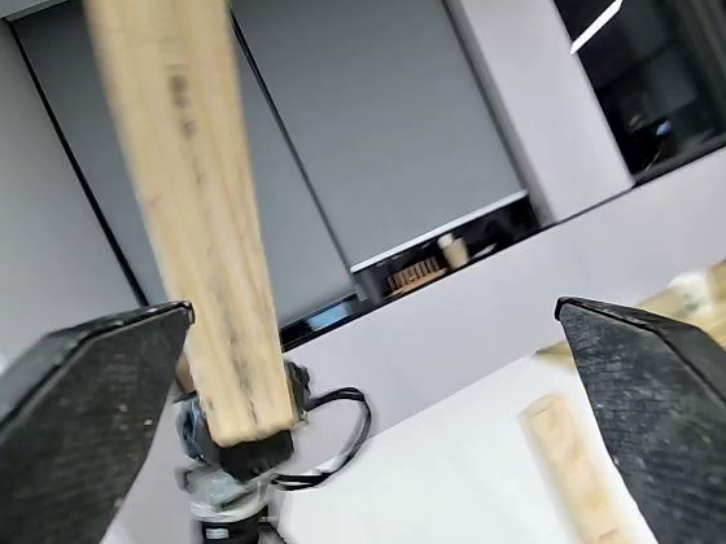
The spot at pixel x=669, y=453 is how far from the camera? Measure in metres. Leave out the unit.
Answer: 0.06
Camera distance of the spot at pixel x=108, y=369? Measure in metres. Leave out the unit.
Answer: 0.07
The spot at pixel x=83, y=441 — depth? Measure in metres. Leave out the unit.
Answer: 0.06
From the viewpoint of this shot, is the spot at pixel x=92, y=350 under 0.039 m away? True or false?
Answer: False.
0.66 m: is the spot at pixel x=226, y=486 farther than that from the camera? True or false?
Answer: False.
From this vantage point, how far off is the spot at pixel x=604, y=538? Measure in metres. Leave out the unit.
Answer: 0.31
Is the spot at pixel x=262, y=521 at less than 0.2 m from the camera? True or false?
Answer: False.
